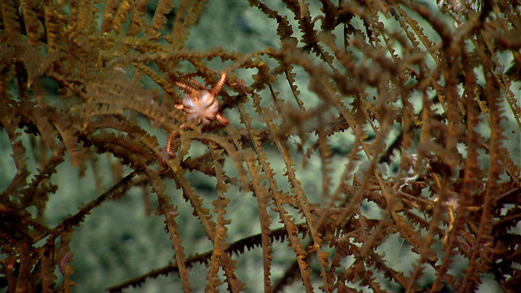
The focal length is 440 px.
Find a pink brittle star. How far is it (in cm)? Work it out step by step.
Pixel: (197, 109)
Edge pixels: (159, 172), (224, 73)
Size in the image = sqrt((224 - 159)**2 + (172 - 73)**2) = 118 px
Actual size ~ 5.5 cm
Depth = focal length * actual size / size in the image = 440 * 5.5 / 118 = 20.5 cm
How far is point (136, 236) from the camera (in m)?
0.280
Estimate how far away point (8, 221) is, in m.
0.177
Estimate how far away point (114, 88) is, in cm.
17.6
